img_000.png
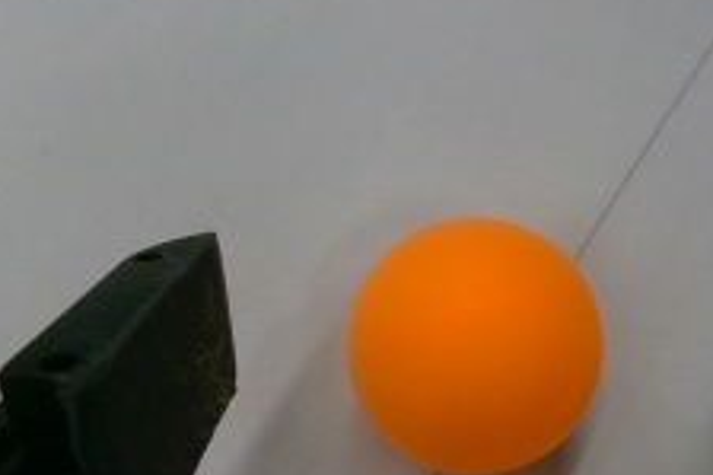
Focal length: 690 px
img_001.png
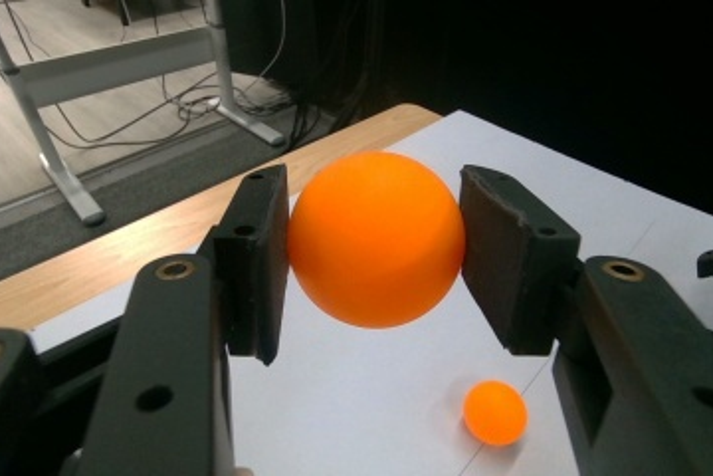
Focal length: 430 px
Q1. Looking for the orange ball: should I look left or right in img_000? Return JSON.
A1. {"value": "right"}

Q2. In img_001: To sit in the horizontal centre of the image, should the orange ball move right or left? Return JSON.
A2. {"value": "left"}

